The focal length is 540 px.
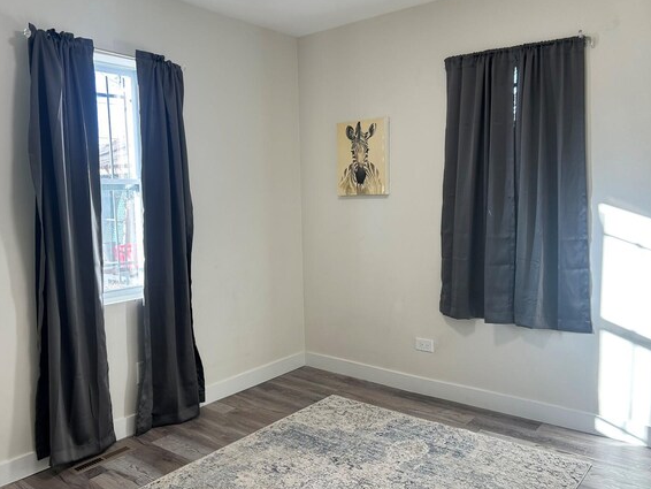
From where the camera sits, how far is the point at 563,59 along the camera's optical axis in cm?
311

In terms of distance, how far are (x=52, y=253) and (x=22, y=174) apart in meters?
0.42

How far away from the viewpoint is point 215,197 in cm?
375

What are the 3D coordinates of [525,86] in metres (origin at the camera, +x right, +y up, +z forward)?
(1.16, 0.92, 3.21)

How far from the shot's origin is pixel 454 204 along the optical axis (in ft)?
11.7

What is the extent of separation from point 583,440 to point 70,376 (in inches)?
112

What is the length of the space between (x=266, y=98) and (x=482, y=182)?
1.74 m

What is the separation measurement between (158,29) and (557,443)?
3.39 metres

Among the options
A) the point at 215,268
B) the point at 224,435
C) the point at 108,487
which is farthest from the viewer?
the point at 215,268

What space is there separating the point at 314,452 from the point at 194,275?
1.42m

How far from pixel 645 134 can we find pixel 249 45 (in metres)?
2.62

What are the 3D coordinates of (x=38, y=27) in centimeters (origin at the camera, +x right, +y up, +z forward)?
(-147, 112, 275)

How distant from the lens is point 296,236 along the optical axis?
14.6ft

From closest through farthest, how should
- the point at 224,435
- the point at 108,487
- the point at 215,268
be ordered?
the point at 108,487, the point at 224,435, the point at 215,268

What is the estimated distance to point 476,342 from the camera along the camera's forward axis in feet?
11.9

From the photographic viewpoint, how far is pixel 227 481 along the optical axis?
8.65 ft

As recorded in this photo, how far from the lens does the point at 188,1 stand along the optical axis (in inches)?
137

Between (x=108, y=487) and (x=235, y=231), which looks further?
(x=235, y=231)

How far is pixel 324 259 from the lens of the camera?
4.37 m

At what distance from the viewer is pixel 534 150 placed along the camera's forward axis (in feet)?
10.6

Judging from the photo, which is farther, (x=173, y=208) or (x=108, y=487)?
(x=173, y=208)

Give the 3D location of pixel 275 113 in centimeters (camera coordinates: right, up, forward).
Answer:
(-39, 102, 420)

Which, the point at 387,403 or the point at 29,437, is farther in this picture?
the point at 387,403
